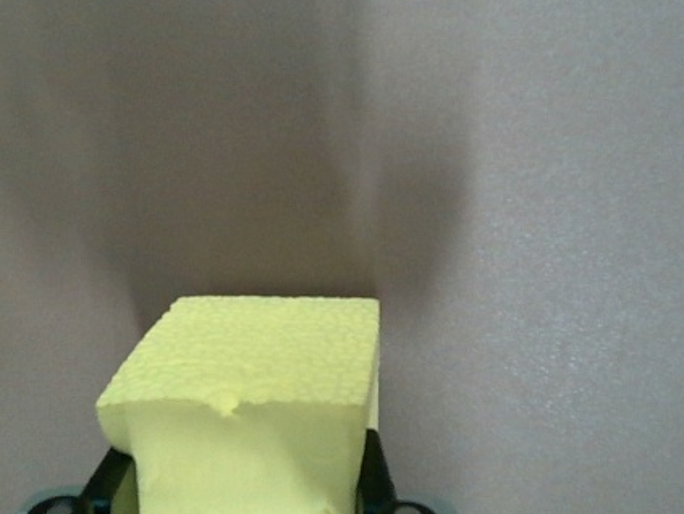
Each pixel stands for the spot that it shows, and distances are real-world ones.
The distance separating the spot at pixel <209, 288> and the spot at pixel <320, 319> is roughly 4.0 cm.
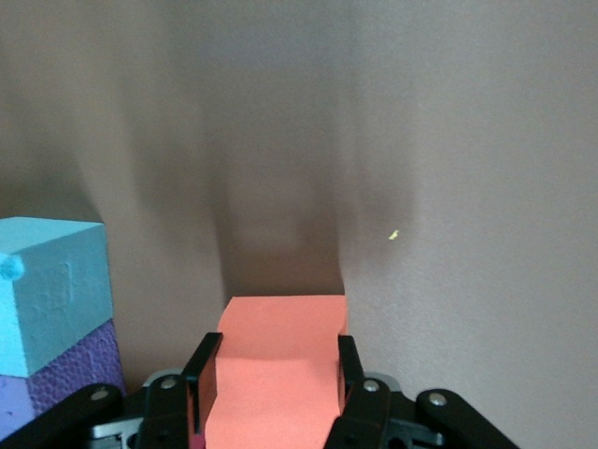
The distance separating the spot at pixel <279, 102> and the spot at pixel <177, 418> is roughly 14.2 cm.
